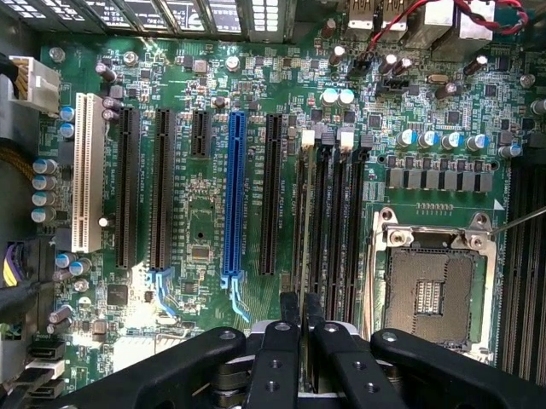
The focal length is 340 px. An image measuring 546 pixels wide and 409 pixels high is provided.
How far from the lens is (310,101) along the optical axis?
7.38 inches

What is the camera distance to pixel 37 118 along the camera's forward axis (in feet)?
0.604

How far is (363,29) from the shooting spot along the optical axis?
0.171 meters

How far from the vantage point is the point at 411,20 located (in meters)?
0.173

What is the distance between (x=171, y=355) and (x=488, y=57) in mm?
218

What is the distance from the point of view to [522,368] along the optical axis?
0.194 m

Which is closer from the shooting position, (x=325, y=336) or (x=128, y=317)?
(x=325, y=336)

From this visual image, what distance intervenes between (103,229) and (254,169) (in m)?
0.091

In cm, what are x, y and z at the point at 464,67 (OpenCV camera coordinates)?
(10.9, -8.0, 18.8)

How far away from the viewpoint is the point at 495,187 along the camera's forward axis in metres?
0.191

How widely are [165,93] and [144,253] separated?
9.0 cm

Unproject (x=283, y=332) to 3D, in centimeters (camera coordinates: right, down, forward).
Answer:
(0.4, 4.0, 10.9)

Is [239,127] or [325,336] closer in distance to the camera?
[325,336]

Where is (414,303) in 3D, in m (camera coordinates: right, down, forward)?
(0.081, 0.055, 0.191)

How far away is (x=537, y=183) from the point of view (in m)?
0.187

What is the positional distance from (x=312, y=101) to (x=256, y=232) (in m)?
0.080

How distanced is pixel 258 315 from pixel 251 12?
6.21 inches

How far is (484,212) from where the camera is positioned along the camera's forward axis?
0.191m

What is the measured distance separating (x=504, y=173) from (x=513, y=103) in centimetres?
4.0

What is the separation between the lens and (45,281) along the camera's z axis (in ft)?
0.591
